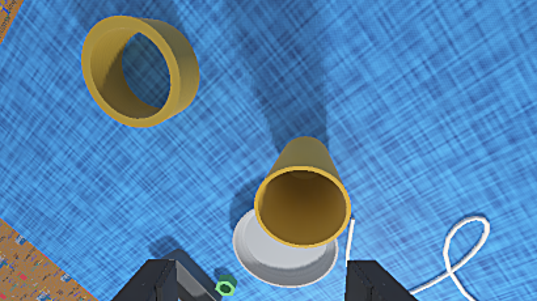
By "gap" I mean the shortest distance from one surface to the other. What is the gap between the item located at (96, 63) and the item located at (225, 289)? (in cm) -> 23 centimetres
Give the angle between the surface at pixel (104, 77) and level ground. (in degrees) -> 90°
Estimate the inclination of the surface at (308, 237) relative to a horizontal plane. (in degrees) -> 83°
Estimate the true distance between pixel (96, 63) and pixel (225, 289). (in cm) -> 31 centimetres
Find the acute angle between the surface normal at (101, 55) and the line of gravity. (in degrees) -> 90°
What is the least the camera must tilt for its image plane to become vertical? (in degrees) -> 69°
